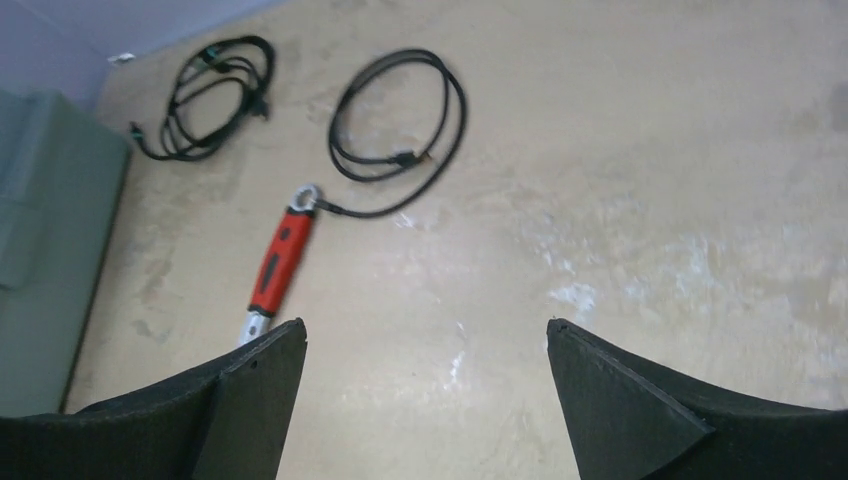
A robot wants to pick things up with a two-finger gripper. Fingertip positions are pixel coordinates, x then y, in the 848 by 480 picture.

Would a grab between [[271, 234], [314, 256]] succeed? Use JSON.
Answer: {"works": true}

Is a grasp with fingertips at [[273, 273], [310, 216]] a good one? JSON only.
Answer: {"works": false, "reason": "too_narrow"}

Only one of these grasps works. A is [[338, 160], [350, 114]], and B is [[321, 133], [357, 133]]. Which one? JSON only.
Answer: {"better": "B", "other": "too_narrow"}

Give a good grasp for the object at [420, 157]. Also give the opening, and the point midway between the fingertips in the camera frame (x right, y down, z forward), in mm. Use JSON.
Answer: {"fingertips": [[327, 169], [355, 144]], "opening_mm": 38, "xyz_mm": [-91, -89, 439]}

